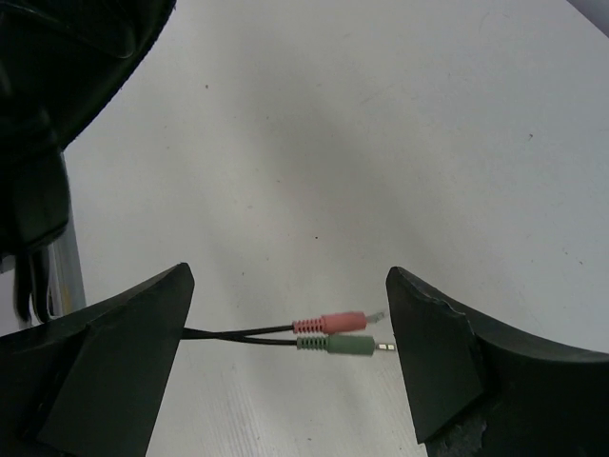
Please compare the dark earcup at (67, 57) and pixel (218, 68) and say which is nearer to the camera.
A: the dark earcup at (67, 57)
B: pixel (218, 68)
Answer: A
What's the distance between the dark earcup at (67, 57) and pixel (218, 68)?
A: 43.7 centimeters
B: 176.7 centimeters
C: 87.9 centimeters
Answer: A
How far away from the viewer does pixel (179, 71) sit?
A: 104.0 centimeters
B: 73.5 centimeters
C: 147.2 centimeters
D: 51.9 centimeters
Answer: D
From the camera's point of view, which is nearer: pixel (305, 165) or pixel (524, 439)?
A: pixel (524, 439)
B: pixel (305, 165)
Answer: A
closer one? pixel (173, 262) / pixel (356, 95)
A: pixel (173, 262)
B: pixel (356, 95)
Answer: A
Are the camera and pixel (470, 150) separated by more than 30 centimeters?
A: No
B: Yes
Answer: B
